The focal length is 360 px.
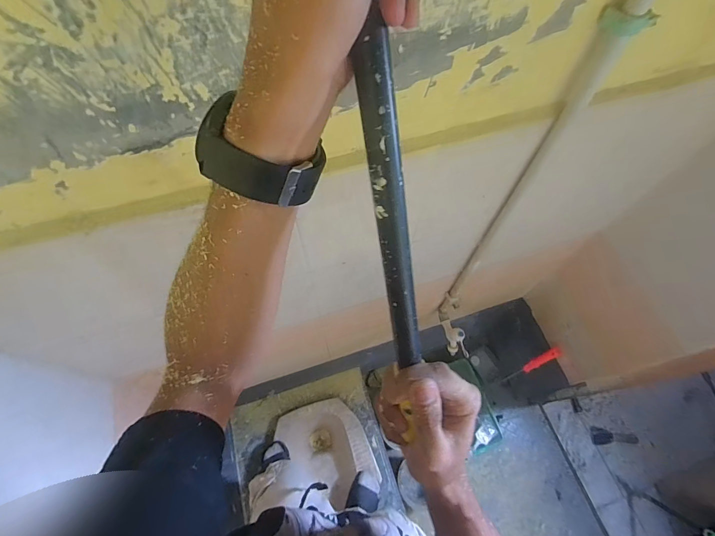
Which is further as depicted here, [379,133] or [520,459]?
[520,459]

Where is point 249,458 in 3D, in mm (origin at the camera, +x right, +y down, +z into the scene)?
(-441, 775, 1450)

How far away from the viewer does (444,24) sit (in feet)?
1.053

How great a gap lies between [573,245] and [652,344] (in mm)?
336

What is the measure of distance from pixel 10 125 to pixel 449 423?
0.420 m

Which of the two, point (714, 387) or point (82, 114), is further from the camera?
point (714, 387)

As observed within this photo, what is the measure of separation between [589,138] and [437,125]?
0.682 metres

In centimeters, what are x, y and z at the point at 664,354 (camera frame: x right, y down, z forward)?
(83.0, 23.3, 96.2)

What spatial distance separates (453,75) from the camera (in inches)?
14.66

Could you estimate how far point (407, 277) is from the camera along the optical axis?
228 mm

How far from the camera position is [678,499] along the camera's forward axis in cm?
133.8

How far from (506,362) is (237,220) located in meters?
1.825

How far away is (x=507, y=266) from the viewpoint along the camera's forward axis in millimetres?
1301

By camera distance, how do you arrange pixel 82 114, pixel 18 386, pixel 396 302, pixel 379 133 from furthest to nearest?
pixel 18 386
pixel 82 114
pixel 396 302
pixel 379 133

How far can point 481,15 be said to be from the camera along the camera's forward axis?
32.5 centimetres

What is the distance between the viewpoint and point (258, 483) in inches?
32.08

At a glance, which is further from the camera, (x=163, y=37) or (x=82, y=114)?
(x=82, y=114)

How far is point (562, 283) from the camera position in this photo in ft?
3.873

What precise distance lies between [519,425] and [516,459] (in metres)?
0.148

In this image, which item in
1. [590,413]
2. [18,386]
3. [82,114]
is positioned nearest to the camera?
[82,114]

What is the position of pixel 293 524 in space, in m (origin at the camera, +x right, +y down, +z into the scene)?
(-0.073, 0.291, 0.403)

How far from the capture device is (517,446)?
1.684 m

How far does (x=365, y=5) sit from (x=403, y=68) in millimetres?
226
